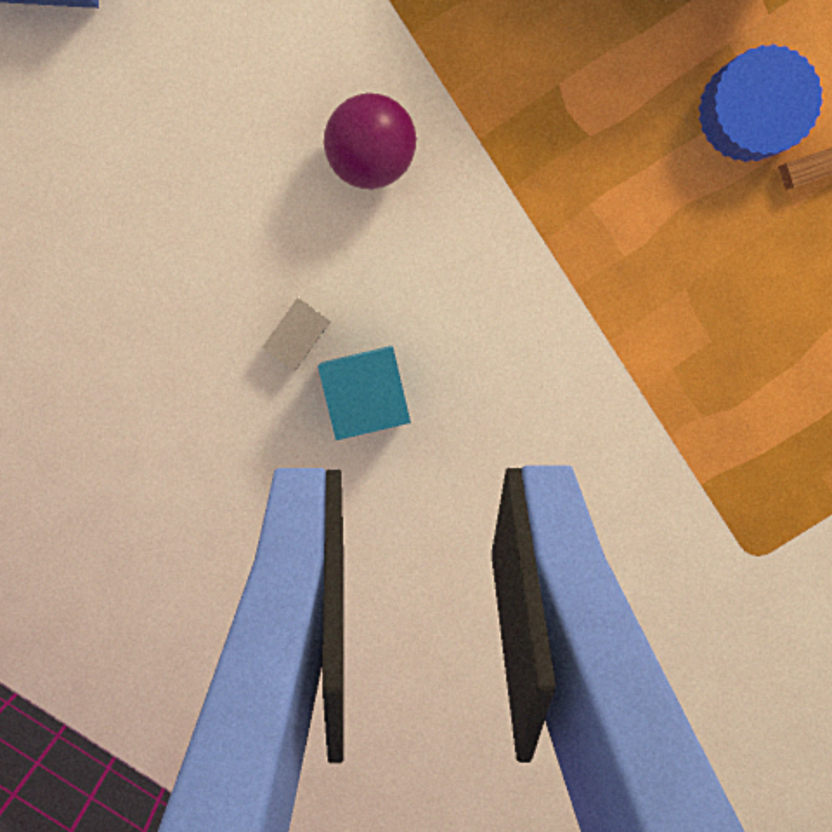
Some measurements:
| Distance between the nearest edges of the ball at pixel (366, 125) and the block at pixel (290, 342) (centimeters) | 5 cm |
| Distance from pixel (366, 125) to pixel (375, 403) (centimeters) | 11 cm |
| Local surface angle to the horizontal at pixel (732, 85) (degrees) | 0° |
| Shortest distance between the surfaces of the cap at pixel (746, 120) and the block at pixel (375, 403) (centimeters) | 17 cm |
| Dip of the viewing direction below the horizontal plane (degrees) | 84° |
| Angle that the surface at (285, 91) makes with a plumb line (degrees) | 90° |
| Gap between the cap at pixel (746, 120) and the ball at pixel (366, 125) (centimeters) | 13 cm |
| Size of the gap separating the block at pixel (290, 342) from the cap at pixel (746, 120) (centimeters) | 19 cm |
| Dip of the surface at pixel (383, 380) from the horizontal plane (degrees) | 0° |
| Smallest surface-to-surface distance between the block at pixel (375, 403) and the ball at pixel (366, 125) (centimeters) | 7 cm |
